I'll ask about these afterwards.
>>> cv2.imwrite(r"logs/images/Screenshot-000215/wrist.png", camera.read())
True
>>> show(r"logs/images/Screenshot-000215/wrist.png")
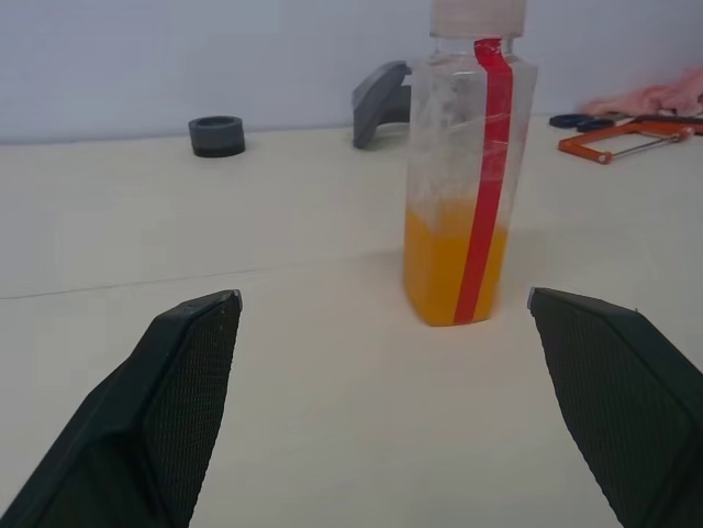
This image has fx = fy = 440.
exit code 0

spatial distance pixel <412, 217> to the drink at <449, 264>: 3.4 cm
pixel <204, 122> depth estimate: 54.6 cm
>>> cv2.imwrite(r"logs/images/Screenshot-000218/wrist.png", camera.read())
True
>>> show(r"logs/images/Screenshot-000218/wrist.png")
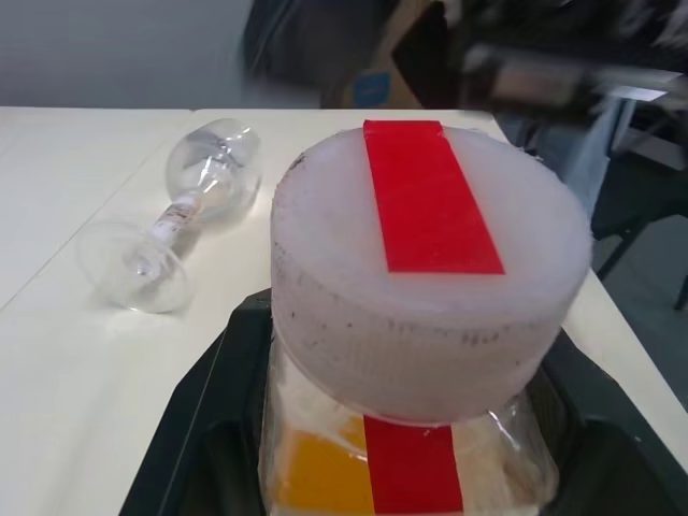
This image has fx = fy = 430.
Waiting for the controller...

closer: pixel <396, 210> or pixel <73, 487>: pixel <396, 210>
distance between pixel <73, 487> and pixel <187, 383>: 18.6 cm
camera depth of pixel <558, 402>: 6.3 cm
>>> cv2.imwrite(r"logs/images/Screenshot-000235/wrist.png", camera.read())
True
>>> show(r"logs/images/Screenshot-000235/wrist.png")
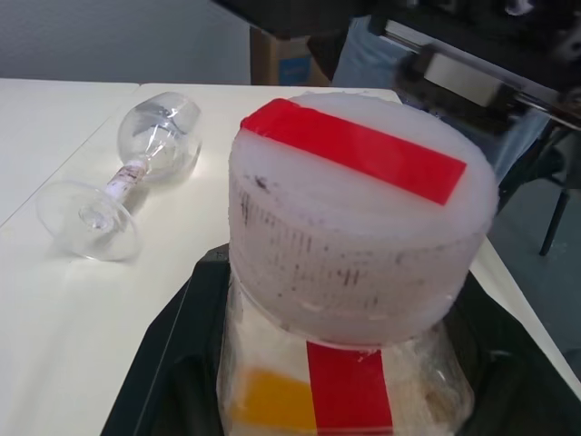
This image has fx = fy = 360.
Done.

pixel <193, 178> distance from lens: 36.4 cm
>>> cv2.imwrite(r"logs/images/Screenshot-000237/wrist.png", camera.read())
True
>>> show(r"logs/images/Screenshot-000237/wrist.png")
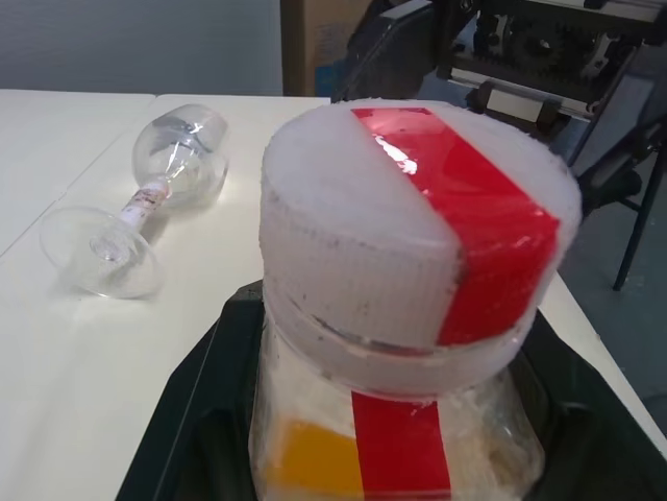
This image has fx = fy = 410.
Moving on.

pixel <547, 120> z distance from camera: 14.3 cm
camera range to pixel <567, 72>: 13.2 cm
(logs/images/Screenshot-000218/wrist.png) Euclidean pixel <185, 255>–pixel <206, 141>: 9.7 cm
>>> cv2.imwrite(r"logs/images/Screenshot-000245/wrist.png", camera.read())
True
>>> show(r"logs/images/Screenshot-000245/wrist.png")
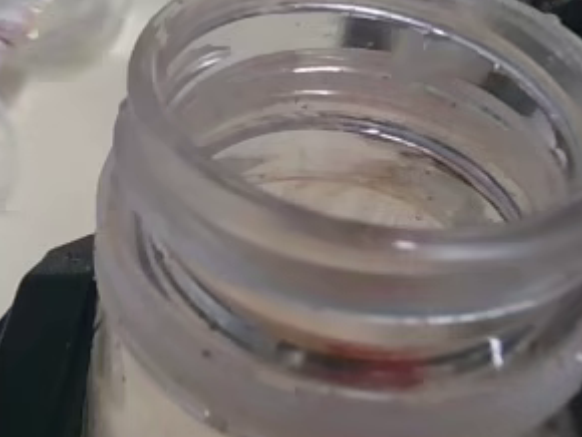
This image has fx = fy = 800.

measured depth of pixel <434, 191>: 7.7 cm
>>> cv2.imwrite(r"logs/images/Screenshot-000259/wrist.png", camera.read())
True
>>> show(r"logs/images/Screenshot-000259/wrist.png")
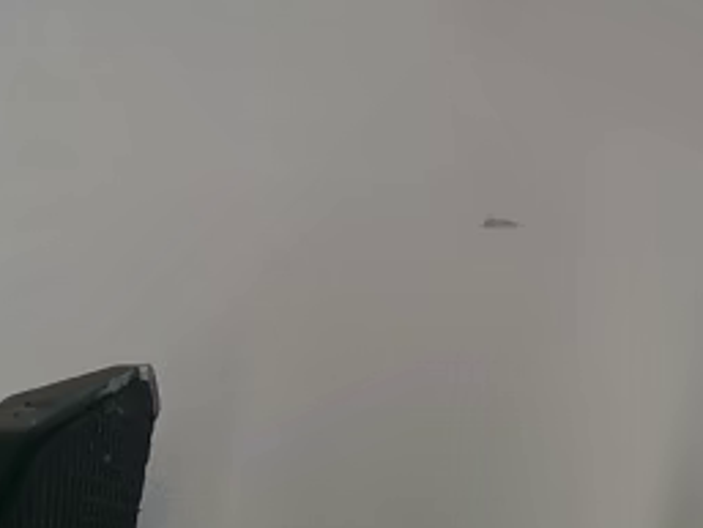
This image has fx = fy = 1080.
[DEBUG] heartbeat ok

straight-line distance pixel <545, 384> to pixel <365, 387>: 2.9 cm
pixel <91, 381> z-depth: 9.6 cm
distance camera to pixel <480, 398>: 16.8 cm
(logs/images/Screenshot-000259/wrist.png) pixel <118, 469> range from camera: 9.4 cm
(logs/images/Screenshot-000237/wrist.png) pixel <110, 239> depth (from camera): 27.9 cm
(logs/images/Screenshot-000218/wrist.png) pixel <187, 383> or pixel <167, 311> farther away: pixel <167, 311>
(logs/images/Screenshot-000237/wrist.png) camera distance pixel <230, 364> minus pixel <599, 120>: -5.6 cm
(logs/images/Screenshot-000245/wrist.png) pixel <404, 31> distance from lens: 7.6 cm
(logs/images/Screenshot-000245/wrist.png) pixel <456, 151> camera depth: 7.5 cm
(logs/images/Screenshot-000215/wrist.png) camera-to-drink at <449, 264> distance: 22.0 cm
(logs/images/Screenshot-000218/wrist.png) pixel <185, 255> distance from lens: 33.1 cm
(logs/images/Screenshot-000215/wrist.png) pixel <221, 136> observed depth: 52.1 cm
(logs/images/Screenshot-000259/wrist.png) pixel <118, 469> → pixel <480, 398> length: 8.4 cm
